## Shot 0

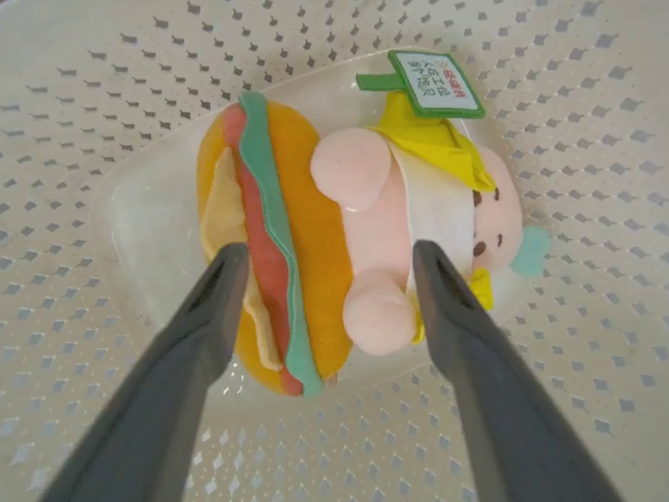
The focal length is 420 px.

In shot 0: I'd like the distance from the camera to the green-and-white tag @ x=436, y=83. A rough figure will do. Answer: 199 mm
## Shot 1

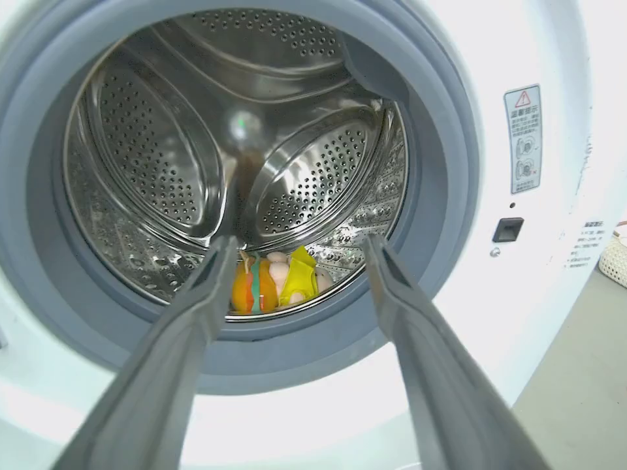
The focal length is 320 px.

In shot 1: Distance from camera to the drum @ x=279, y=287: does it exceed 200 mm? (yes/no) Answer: yes
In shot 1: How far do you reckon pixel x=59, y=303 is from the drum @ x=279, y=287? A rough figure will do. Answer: 288 mm
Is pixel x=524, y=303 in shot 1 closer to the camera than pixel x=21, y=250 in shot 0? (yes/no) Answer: no
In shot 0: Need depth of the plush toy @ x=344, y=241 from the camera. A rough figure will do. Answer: 181 mm
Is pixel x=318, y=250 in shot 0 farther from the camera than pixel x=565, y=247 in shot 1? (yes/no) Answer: no
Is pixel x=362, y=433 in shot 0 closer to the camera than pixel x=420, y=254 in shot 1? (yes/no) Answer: yes
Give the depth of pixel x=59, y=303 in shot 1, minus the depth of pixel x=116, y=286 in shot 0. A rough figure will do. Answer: -37 mm
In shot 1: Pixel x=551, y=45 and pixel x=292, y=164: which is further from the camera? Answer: pixel x=292, y=164
